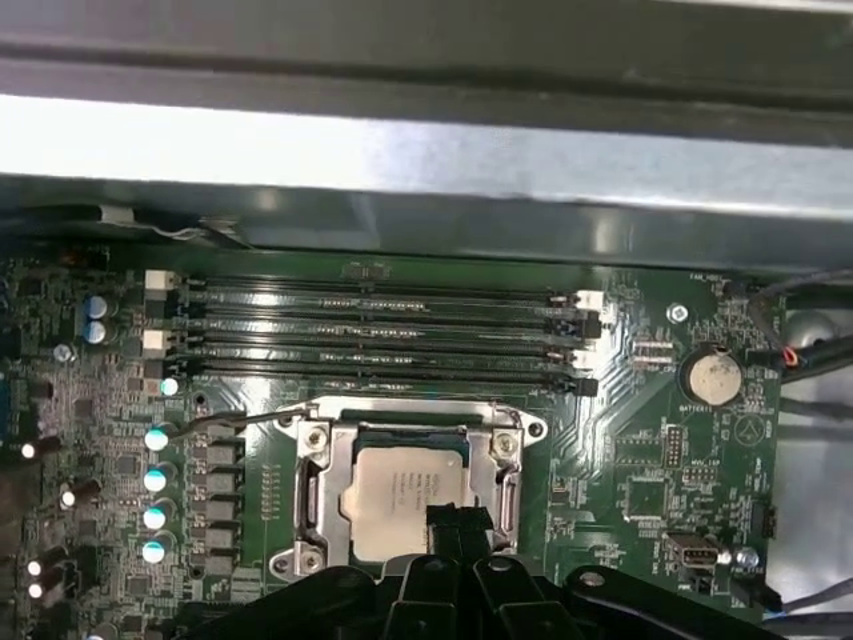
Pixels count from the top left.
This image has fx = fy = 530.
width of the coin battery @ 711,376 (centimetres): 2
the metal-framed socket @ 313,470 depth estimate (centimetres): 20
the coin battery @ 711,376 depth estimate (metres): 0.20
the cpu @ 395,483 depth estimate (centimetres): 19
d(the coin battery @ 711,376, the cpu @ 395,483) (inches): 5
